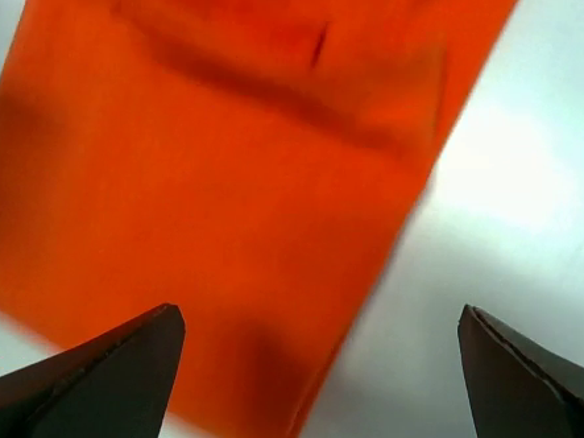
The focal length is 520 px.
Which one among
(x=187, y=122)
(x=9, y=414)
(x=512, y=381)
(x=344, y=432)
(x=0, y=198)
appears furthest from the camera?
(x=0, y=198)

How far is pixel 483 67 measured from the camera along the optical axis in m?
0.197

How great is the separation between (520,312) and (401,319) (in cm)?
4.7

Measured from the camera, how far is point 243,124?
0.224m

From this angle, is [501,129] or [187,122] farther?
[187,122]

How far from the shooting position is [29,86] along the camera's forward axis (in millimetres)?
258

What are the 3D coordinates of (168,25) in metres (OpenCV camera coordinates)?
(-0.053, -0.083, 0.236)

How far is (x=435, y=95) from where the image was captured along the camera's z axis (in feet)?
0.656

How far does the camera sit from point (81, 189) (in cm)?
24.8

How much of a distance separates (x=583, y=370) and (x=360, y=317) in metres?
0.123

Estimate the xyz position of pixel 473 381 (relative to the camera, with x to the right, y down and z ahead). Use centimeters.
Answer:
(4.8, 4.3, 13.0)

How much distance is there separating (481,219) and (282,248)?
8.1cm

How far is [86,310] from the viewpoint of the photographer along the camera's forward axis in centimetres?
24.7

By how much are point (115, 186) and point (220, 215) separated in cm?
5.3

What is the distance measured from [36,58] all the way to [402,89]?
0.172 meters

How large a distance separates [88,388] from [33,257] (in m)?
0.181

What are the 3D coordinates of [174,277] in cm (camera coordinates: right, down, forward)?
(-5.1, 2.6, 23.2)

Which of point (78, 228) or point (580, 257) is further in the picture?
point (78, 228)

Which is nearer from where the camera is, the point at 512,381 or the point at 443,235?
the point at 512,381

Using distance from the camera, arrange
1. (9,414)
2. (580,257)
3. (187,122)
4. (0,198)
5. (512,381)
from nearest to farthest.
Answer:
1. (9,414)
2. (512,381)
3. (580,257)
4. (187,122)
5. (0,198)

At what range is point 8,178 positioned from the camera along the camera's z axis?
260mm

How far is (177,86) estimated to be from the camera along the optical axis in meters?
0.234

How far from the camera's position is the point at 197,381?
22.7 cm
